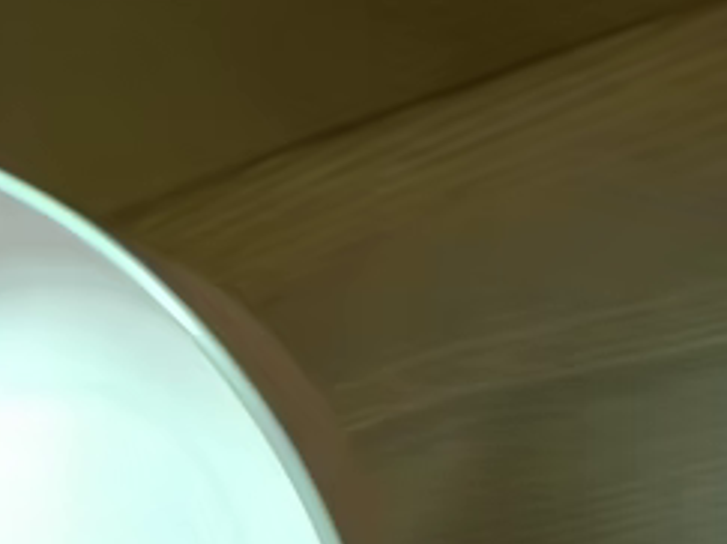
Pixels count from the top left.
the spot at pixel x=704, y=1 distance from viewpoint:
0.458m.
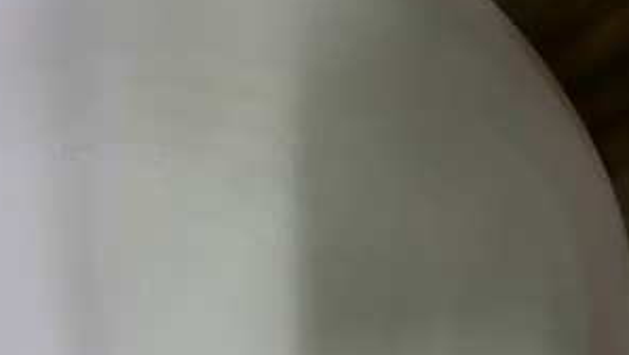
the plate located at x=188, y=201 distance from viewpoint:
0.155m.
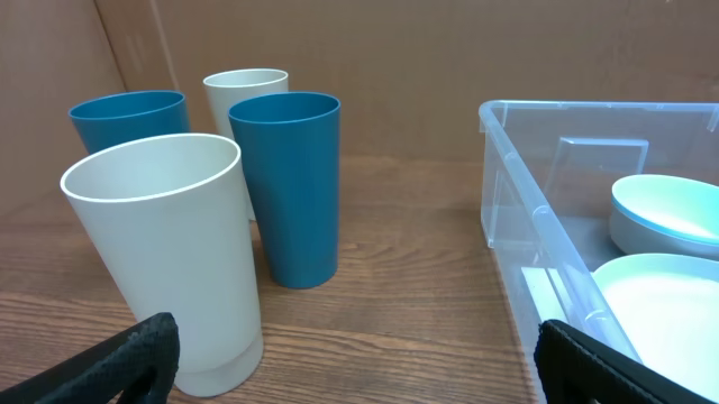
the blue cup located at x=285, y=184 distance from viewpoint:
0.283m.
